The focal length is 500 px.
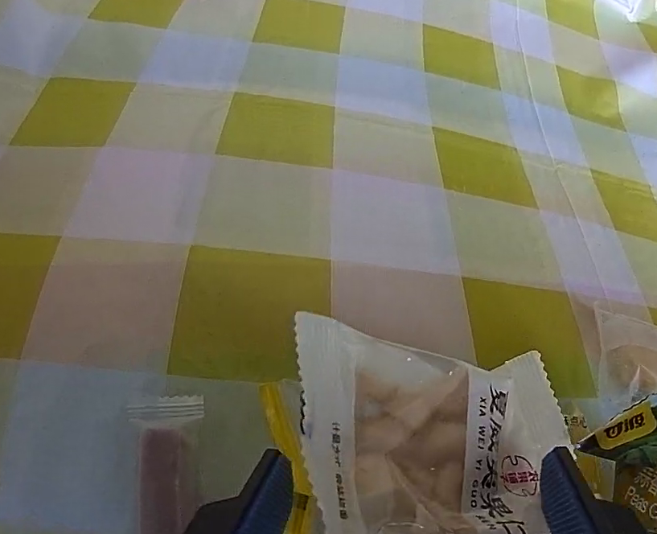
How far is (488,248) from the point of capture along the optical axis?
0.23 metres

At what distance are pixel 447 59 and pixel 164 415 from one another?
28.8 cm

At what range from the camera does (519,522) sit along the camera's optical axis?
3.93 inches

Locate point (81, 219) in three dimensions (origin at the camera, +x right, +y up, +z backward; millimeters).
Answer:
(-105, 23, -192)

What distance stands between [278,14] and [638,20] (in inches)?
14.02

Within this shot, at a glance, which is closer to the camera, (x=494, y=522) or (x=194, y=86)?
(x=494, y=522)

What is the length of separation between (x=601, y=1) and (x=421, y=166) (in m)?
0.32

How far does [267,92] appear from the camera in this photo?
26.5 centimetres

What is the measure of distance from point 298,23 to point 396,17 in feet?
0.24

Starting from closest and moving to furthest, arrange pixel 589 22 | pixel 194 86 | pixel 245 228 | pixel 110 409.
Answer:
pixel 110 409 → pixel 245 228 → pixel 194 86 → pixel 589 22

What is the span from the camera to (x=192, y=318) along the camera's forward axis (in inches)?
6.83

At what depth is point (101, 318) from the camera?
0.17 m

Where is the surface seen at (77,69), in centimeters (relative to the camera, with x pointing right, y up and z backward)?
(-14.9, 11.7, -24.7)

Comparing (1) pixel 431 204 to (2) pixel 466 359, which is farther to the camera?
(1) pixel 431 204

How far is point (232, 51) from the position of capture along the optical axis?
28.2 centimetres

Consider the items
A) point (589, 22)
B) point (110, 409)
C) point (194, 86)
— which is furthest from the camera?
point (589, 22)

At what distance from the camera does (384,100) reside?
28.1 centimetres

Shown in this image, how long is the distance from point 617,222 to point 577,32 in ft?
0.71

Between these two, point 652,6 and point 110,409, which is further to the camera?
point 652,6

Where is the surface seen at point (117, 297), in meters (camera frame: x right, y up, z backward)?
(-0.079, -0.009, -0.173)

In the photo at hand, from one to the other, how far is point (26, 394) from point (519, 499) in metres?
0.16

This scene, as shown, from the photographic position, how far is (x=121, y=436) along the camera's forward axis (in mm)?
143

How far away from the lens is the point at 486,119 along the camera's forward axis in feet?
0.97
